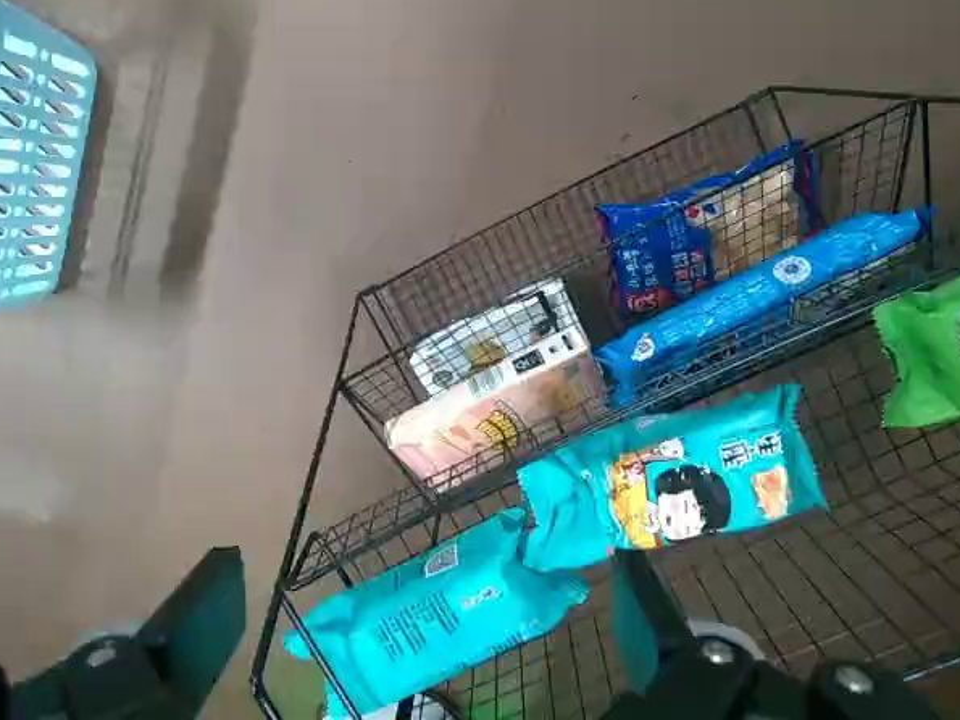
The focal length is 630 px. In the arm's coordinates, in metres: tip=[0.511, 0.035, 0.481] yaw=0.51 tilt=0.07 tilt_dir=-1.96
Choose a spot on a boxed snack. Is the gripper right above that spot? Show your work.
Boxed snack: pixel (491, 381)
Spot straight below the gripper: (483, 322)
Offset right in the image ≈ 0.010 m
Offset up in the image ≈ -0.021 m
Image right, in the arm's axes = (cos(yaw), sin(yaw)) = (cos(0.51), sin(0.51)) = (0.873, 0.488)
Image up, in the arm's axes = (-sin(yaw), cos(yaw)) = (-0.488, 0.873)
Move = offset right × image right + offset up × image up = 0.010 × (0.873, 0.488) + (-0.021) × (-0.488, 0.873) = (0.019, -0.013) m
Target = tip + move = (0.511, 0.035) + (0.019, -0.013) = (0.530, 0.022) m
Distance to move = √(0.019² + (-0.013)²) = 0.023 m
Lined up (within 0.02 m)? 0.023 ≥ 0.02, so no
